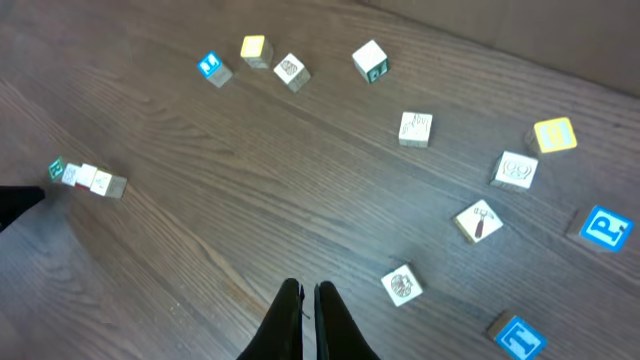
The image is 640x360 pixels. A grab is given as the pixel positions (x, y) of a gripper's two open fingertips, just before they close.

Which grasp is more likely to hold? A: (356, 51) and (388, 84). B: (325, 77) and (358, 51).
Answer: A

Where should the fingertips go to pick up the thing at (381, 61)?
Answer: [[353, 79], [390, 54]]

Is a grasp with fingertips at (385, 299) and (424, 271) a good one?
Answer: Yes

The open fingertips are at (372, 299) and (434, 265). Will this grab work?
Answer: Yes

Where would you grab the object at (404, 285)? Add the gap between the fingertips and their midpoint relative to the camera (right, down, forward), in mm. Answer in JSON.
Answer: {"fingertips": [[381, 294], [425, 270]], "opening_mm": 52, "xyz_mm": [88, 107, 331]}

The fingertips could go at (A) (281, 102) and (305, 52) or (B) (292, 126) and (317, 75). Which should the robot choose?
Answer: A

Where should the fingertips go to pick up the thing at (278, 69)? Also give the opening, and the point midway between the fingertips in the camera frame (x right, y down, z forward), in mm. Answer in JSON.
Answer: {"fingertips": [[280, 91], [309, 63]], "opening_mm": 52, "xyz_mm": [-29, -131, 420]}

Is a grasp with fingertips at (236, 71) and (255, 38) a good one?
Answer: No

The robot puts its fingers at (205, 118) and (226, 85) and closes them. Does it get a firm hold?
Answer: No

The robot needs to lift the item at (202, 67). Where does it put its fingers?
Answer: [[205, 84], [232, 60]]

